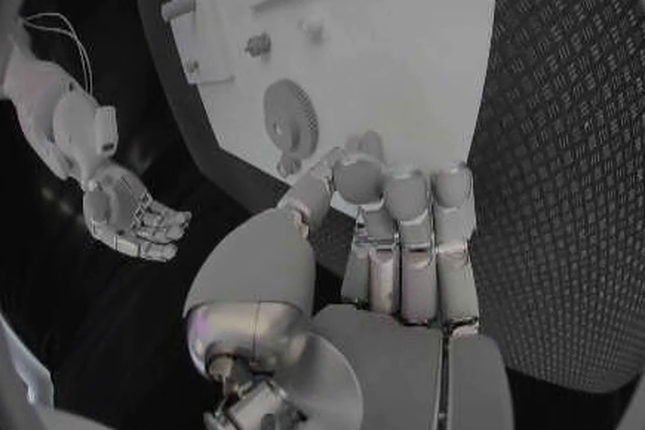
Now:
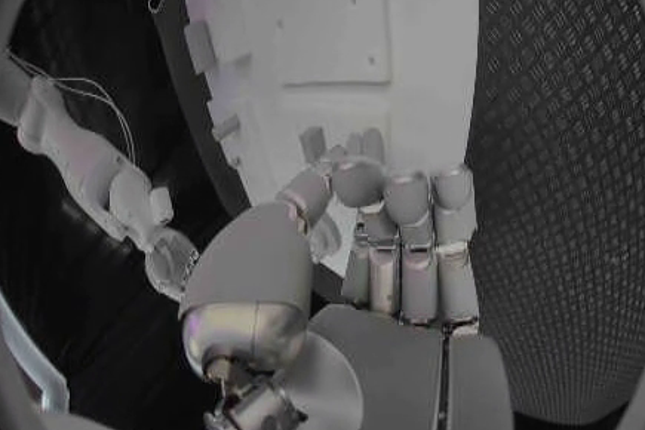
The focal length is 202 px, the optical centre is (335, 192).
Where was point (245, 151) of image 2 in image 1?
[202, 44]
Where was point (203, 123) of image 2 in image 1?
[169, 54]
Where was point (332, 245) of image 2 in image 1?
[304, 133]
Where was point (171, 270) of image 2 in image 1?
[114, 209]
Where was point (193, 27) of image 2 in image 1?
out of view
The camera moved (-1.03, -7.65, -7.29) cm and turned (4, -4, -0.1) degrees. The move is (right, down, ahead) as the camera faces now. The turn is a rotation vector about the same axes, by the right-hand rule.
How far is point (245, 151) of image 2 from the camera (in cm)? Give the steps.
Match in image 1: (202, 44)
Lens distortion: too large to triangulate
Estimated depth ≈ 27.0 cm
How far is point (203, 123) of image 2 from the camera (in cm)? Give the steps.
Match in image 1: (169, 54)
Lens distortion: too large to triangulate
Estimated depth ≈ 40.2 cm
